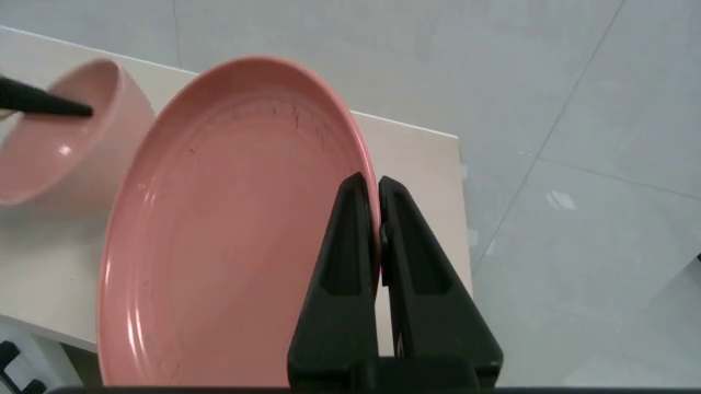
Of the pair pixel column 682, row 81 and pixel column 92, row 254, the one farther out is pixel column 682, row 81.
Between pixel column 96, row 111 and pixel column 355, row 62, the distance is 47.0 cm.
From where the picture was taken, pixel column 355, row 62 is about 69.1 cm away.
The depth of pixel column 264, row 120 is 16.7 cm.
